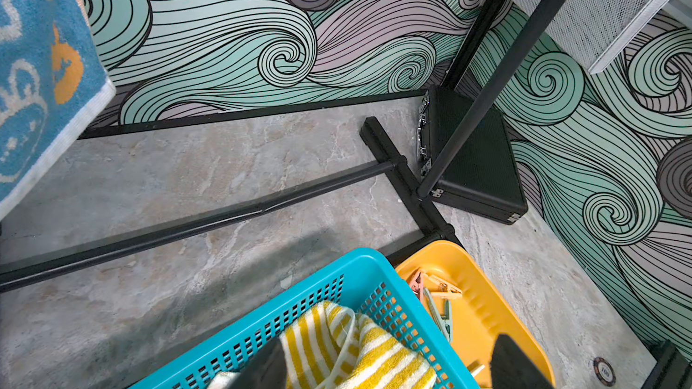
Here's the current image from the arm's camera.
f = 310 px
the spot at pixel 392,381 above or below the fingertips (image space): Below
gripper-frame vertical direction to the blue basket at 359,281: Down
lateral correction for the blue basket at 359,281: Left 4 cm
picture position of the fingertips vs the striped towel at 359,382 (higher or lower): Higher
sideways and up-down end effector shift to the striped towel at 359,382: Left 3 cm and down 19 cm
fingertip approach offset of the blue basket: 24 cm
